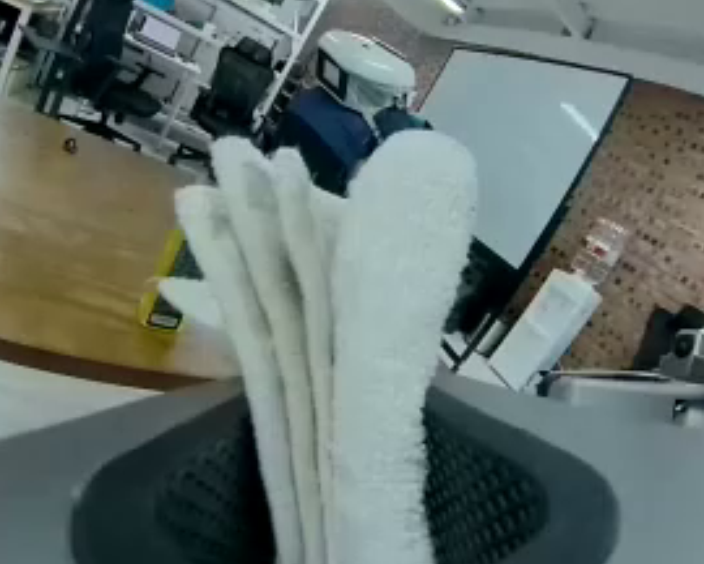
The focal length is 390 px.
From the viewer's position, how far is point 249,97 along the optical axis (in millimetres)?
2945

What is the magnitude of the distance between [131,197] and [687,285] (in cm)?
299.0

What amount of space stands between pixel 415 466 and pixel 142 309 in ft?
1.326

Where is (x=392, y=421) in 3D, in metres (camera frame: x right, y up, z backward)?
(0.009, -0.030, -0.086)

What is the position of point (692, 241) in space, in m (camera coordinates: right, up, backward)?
(2.237, 0.144, -2.156)

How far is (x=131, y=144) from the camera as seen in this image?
8.285 feet

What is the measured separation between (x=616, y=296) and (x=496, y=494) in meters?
3.050

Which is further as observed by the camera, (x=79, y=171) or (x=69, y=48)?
(x=69, y=48)

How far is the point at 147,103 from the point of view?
221.1cm

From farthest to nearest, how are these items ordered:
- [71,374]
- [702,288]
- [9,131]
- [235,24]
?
[235,24] > [702,288] > [9,131] > [71,374]

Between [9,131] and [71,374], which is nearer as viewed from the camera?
[71,374]

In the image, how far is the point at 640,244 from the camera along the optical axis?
2.428m

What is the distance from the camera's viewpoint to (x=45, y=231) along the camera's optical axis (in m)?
0.412

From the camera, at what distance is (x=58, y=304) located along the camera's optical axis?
13.94 inches

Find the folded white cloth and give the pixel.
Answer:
(342,379)

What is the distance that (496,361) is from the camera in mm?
2745

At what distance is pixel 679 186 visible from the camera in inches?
87.75

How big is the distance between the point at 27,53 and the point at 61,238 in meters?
2.974
